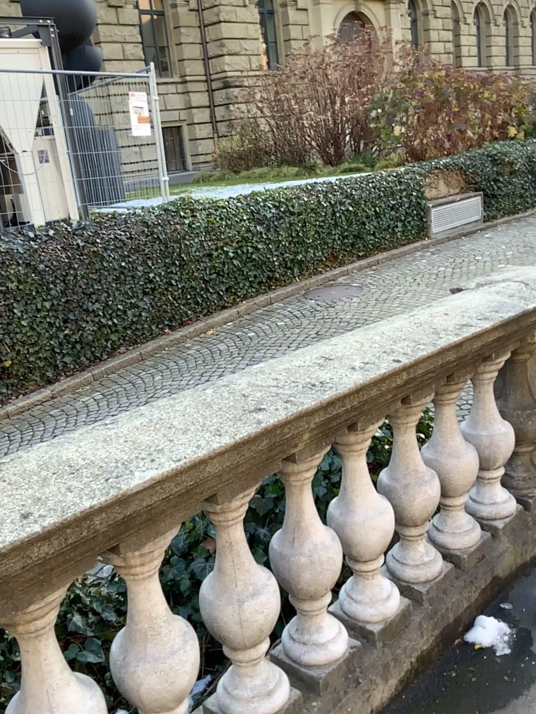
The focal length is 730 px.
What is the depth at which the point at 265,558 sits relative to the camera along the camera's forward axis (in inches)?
91.9

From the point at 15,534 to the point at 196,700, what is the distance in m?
0.93

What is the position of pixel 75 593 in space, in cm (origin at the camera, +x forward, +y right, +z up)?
(253, -66, -81)

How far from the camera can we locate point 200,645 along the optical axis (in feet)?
6.48

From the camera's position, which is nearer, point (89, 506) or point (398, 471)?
point (89, 506)

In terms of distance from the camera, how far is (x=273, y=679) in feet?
6.14

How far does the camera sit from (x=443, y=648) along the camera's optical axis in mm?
2383

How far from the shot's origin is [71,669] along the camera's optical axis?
2.20 m

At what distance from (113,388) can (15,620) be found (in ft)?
2.09

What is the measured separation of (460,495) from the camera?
2525 mm

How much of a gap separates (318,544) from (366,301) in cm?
96

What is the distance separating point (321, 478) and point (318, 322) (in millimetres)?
625

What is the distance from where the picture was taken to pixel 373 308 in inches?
96.4

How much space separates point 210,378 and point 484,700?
4.20ft

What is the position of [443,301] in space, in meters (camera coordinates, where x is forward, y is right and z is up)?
(2.47, 0.59, 0.19)

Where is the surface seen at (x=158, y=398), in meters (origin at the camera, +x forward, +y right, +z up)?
(1.69, -0.25, -0.10)

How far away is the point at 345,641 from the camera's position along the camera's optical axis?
6.66ft

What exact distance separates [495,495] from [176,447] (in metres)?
1.58

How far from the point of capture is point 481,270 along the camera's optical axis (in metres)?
3.04
